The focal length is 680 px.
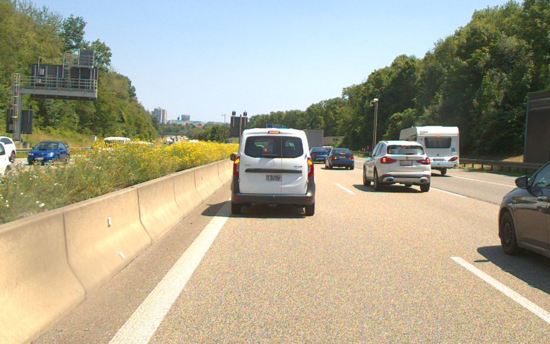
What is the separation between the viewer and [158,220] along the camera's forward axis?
1127cm

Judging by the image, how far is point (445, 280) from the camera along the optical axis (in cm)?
780

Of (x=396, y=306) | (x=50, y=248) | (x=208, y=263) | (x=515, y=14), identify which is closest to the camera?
(x=50, y=248)

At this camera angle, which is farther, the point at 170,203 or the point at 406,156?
the point at 406,156

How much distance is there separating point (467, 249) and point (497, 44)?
6703 cm

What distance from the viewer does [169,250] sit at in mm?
9733

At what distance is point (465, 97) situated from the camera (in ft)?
241

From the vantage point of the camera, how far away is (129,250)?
8.65 meters

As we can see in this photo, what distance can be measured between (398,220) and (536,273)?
5692mm

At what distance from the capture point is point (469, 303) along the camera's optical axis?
653 centimetres

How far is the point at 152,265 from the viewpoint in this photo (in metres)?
8.51

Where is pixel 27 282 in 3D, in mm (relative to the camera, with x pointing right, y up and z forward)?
(-1967, -831, 5487)

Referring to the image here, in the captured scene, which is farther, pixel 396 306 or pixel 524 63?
pixel 524 63

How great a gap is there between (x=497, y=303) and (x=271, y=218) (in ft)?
25.2

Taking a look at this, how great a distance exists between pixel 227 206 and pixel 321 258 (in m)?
7.56

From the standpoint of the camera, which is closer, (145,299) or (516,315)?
(516,315)

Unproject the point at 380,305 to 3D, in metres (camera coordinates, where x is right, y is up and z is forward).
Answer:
(1.01, -1.23, 6.55)

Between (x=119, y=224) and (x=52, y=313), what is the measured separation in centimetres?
307

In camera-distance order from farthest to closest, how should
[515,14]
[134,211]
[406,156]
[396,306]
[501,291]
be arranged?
[515,14] > [406,156] > [134,211] > [501,291] > [396,306]

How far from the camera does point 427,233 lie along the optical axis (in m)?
11.8

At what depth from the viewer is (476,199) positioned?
19.7 m

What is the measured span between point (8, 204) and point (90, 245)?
3.01 feet

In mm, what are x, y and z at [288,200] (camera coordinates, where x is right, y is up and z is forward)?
(263, -535, 13509)
